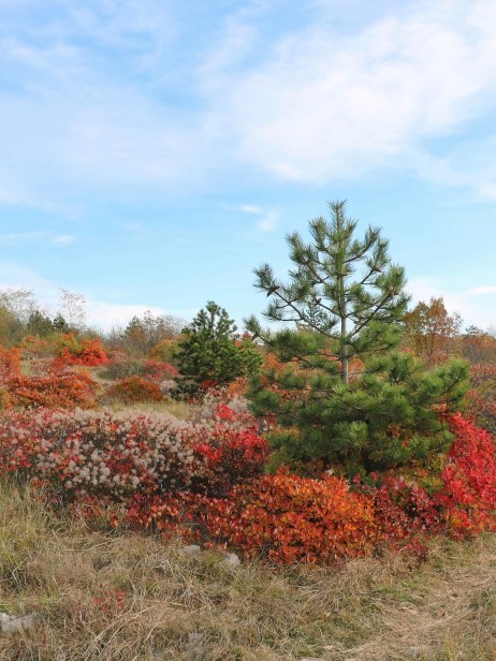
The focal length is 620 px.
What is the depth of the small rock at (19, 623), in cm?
355.1
